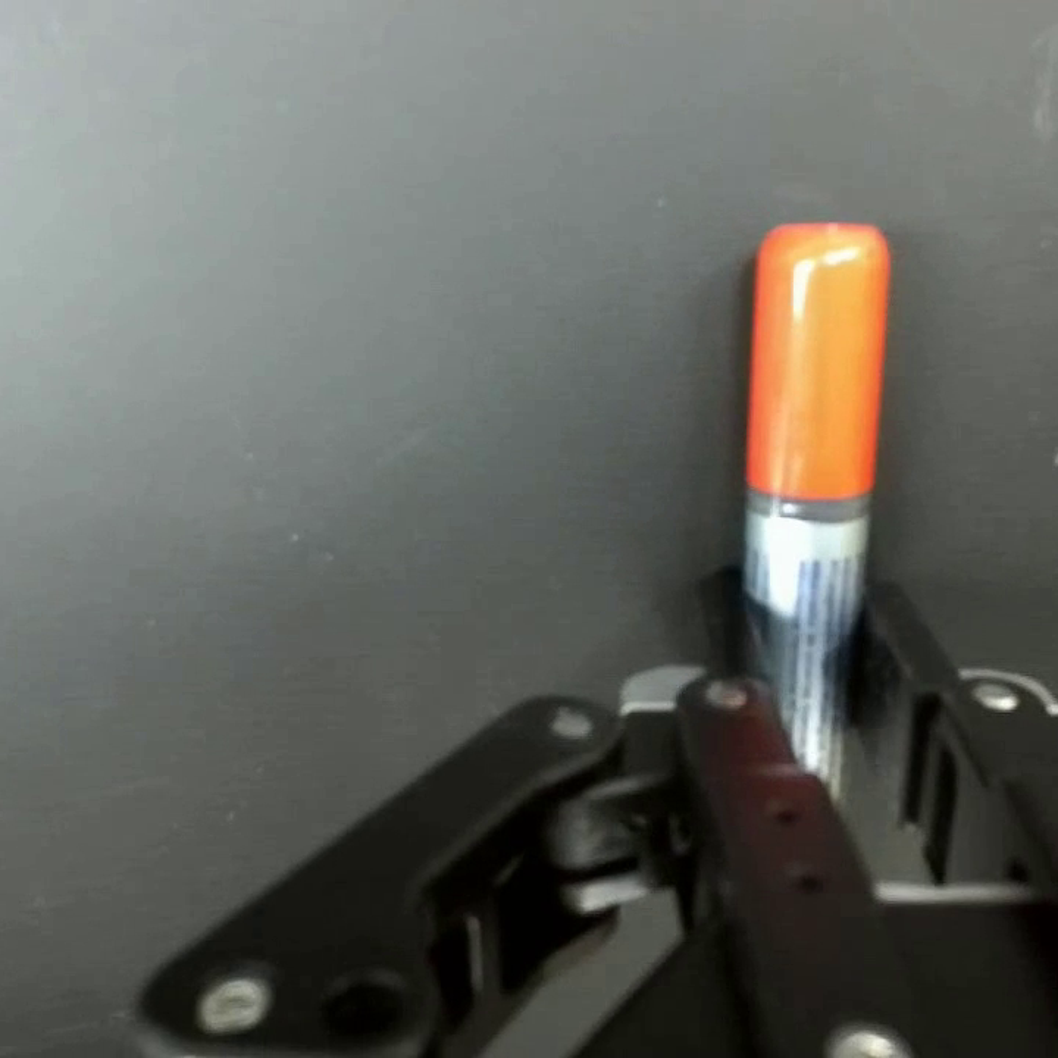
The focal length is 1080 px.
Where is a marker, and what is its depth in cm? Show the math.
Pixel: (823, 262)
Endpoints: (748, 500), (867, 508)
Span in the image = √((867 - 748)² + (508 - 500)²) = 119 px
Physical span ≈ 1.7 cm
Depth = focal length × physical span / span in the image = 1080 × 1.7 / 119 = 15.4 cm
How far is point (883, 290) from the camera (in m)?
0.149
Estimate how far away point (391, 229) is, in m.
0.156
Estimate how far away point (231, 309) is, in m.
0.159
